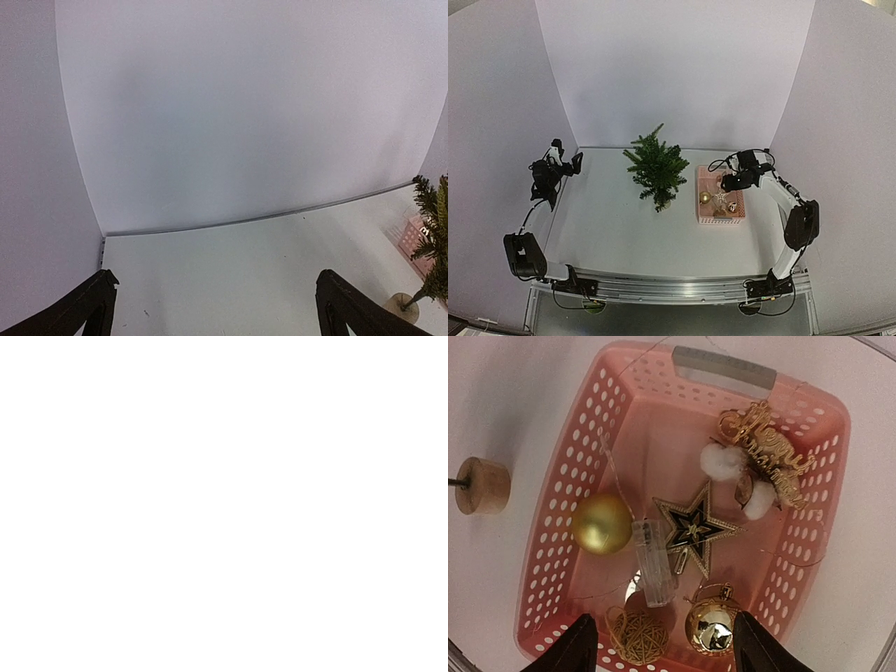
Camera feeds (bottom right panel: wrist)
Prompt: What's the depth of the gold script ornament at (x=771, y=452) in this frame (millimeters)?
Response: Roughly 196 millimeters from the viewpoint.

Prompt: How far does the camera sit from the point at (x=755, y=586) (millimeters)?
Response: Somewhere near 218 millimeters.

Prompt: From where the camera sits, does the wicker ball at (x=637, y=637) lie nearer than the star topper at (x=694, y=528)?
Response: Yes.

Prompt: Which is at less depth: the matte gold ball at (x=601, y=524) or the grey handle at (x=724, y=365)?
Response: The grey handle, by the look of it.

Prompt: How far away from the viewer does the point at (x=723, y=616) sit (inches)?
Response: It's 7.4 inches away.

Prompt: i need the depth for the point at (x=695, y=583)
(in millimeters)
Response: Around 227 millimeters.

